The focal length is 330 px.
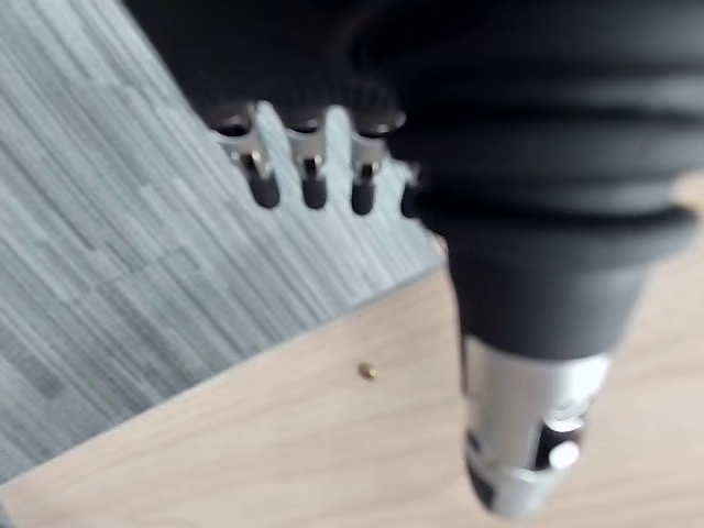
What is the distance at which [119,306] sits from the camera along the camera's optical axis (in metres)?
0.677

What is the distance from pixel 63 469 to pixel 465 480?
0.310m

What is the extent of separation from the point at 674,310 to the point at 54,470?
40.1cm

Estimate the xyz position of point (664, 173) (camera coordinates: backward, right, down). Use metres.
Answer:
(-0.040, 0.037, -0.012)

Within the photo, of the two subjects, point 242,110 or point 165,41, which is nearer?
point 165,41

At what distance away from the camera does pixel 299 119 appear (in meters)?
0.127

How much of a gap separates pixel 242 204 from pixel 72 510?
3.220 ft

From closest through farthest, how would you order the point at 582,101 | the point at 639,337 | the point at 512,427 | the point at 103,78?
the point at 582,101, the point at 512,427, the point at 639,337, the point at 103,78

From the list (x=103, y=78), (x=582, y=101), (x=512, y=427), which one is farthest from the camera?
(x=103, y=78)

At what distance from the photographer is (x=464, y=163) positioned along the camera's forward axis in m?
0.047

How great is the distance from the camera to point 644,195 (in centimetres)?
4.1

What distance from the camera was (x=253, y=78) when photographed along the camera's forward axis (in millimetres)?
66

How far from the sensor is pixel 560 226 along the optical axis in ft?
0.142

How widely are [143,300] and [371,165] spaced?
0.767m

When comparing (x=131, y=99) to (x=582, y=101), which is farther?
(x=131, y=99)

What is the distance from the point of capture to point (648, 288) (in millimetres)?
97

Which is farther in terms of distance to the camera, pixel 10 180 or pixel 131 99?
pixel 131 99

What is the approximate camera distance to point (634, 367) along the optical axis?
0.104 metres

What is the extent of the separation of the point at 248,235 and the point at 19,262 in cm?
56.3

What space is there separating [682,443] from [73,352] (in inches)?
30.62

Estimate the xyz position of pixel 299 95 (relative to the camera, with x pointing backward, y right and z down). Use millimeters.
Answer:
(-68, -13, -36)

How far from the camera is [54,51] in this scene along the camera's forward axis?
808 millimetres

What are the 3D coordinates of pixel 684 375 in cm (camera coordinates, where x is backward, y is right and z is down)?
(-10.0, 9.8, 3.2)
